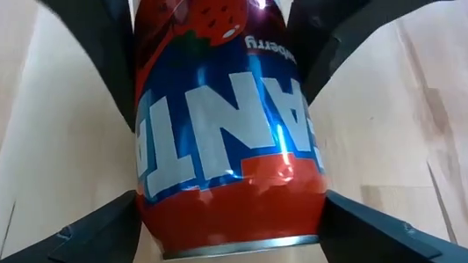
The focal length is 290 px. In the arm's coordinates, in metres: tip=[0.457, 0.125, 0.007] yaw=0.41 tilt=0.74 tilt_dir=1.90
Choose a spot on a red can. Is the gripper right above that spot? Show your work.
Red can: at (230, 149)
Where the gripper would land: (233, 206)
Error right in the image ≈ -0.007 m
Error up in the image ≈ 0.007 m
Image right, in the arm's axes = (cos(yaw), sin(yaw)) = (cos(0.41), sin(0.41)) = (0.917, 0.399)
Image up, in the arm's axes = (-sin(yaw), cos(yaw)) = (-0.399, 0.917)
Move = error right · image right + error up · image up = -0.007 · (0.917, 0.399) + 0.007 · (-0.399, 0.917) = (-0.009, 0.004) m
Goal = tip + move = (0.457, 0.125) + (-0.009, 0.004) = (0.448, 0.129) m
Distance to move = √((-0.009)² + 0.004²) = 0.010 m
Lined up (within 0.02 m)? 0.010 < 0.02, so yes
